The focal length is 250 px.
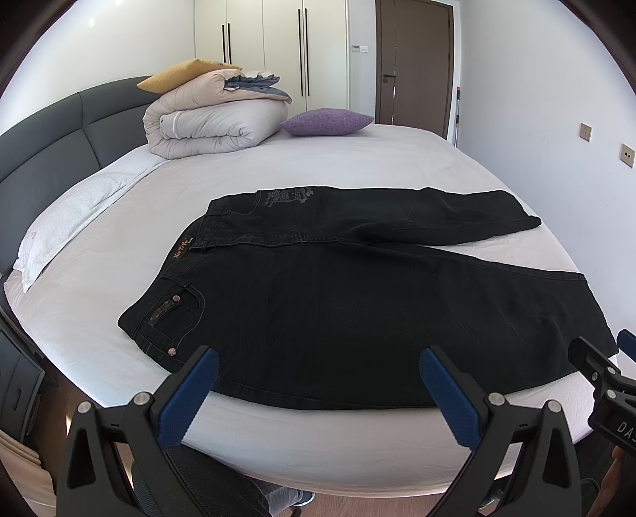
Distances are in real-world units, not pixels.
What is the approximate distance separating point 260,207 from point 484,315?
40.6 centimetres

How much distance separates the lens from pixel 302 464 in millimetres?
160

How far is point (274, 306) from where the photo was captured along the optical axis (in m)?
0.267

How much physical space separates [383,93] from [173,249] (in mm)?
2819

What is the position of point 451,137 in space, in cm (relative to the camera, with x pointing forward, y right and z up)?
(228.3, 156.8, 166.9)

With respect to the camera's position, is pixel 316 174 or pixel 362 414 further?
pixel 316 174

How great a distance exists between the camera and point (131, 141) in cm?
100.0

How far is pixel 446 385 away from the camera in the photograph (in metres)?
0.080

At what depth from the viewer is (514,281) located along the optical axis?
26.8 cm

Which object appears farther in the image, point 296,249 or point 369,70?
point 369,70

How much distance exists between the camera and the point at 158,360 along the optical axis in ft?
0.722

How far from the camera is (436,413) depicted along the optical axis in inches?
7.25

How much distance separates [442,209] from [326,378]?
1.233 ft

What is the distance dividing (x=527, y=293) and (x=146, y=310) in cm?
51.3

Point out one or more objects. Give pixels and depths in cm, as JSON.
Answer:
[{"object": "black pants", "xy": [338, 310], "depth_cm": 26.0}]

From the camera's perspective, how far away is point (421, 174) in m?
0.592

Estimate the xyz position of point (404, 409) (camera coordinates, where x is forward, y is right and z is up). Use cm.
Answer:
(19.2, 7.7, -12.1)
